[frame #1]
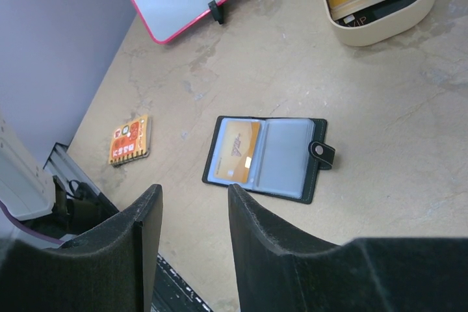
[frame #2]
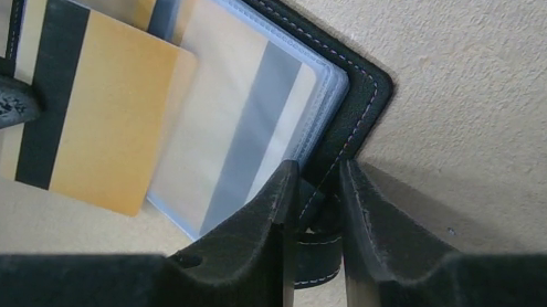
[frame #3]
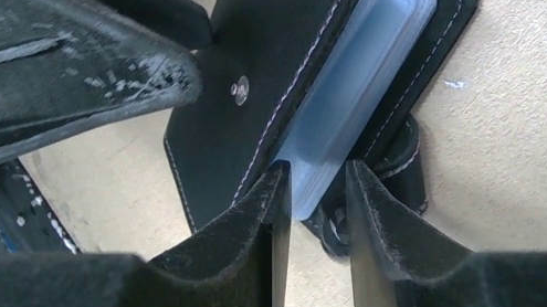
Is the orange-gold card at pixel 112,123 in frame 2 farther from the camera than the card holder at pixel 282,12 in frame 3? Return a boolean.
True
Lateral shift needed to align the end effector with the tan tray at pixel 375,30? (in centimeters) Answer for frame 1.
right: 20.1
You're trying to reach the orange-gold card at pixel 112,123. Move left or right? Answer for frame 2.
left
